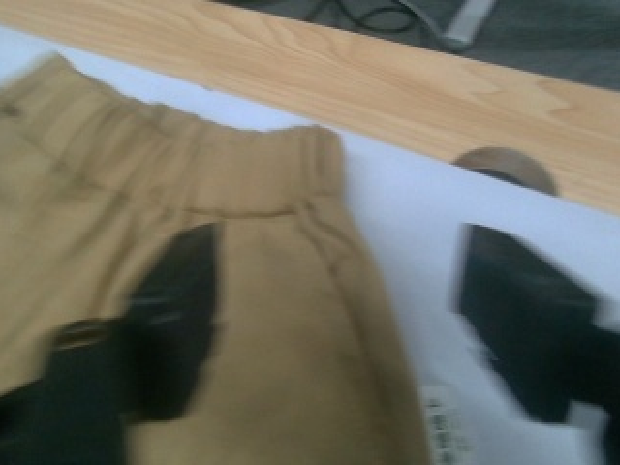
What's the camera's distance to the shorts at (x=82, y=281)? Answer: The camera is separated from the shorts at (x=82, y=281) by 14.7 cm.
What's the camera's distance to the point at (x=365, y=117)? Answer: The camera is separated from the point at (x=365, y=117) by 23.0 cm.
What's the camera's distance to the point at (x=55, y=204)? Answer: The camera is separated from the point at (x=55, y=204) by 17.1 cm.
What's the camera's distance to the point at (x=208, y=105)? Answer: The camera is separated from the point at (x=208, y=105) by 21.4 cm.
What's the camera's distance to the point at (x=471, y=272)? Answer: The camera is separated from the point at (x=471, y=272) by 8.7 cm.
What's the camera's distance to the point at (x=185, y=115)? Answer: The camera is separated from the point at (x=185, y=115) by 20.0 cm.
